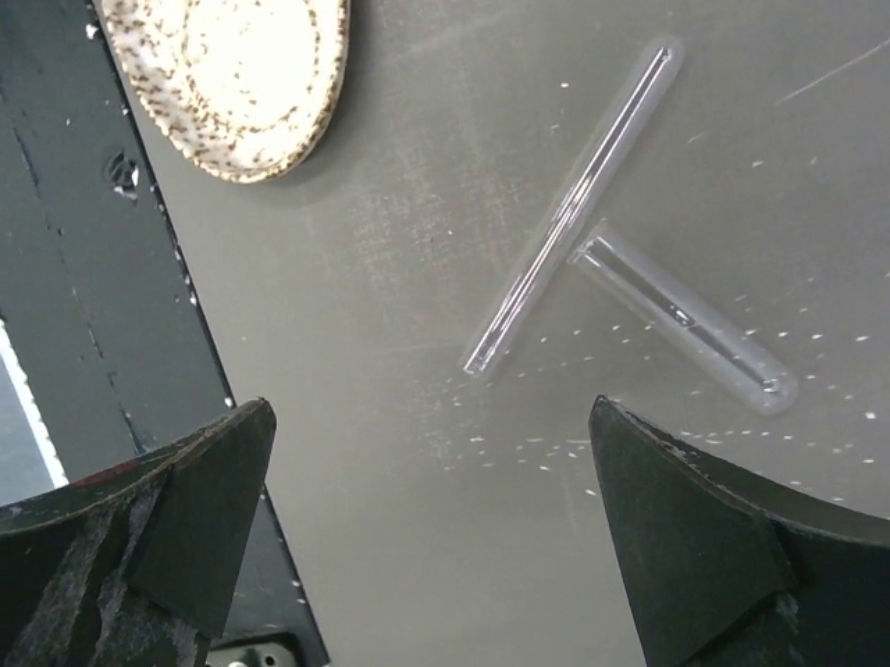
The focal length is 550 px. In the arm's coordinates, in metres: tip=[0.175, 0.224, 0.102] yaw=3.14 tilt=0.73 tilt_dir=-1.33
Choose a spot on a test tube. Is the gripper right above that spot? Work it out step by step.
Test tube: at (657, 68)
Spot straight below the gripper: (478, 348)
Gap right in the picture: about 0.066 m
Gap up in the picture: about 0.111 m
Picture right, in the arm's axes = (cos(yaw), sin(yaw)) = (cos(3.14), sin(3.14)) = (-1.000, 0.002)
Picture up, in the arm's axes = (-sin(yaw), cos(yaw)) = (-0.002, -1.000)
Move = gap right * picture right + gap up * picture up = 0.066 * (-1.000, 0.002) + 0.111 * (-0.002, -1.000) = (-0.066, -0.111) m
New position = tip + move = (0.175, 0.224) + (-0.066, -0.111) = (0.109, 0.113) m
Distance to move = sqrt((-0.066)^2 + (-0.111)^2) = 0.129 m
Lined up (within 0.02 m)? 0.129 >= 0.02, so no
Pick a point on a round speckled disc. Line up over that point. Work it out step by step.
Round speckled disc: at (237, 77)
Spot straight below the gripper: (478, 348)
Gap right in the picture: about -0.108 m
Gap up in the picture: about 0.116 m
Picture right, in the arm's axes = (cos(yaw), sin(yaw)) = (cos(3.14), sin(3.14)) = (-1.000, 0.002)
Picture up, in the arm's axes = (-sin(yaw), cos(yaw)) = (-0.002, -1.000)
Move = gap right * picture right + gap up * picture up = -0.108 * (-1.000, 0.002) + 0.116 * (-0.002, -1.000) = (0.108, -0.116) m
New position = tip + move = (0.175, 0.224) + (0.108, -0.116) = (0.283, 0.108) m
Distance to move = sqrt(0.108^2 + (-0.116)^2) = 0.158 m
Lined up already (within 0.02 m)? 0.158 >= 0.02, so no
